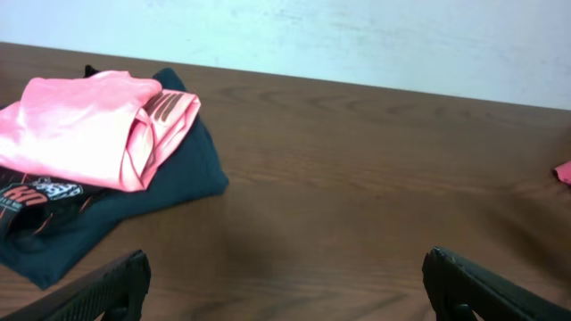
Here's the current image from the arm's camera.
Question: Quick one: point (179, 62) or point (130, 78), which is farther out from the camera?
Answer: point (179, 62)

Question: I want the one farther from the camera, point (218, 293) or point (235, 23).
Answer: point (235, 23)

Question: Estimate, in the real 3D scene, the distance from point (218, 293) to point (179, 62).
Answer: 543 millimetres

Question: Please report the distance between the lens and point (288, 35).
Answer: 651 millimetres

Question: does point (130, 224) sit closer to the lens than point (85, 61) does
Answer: yep

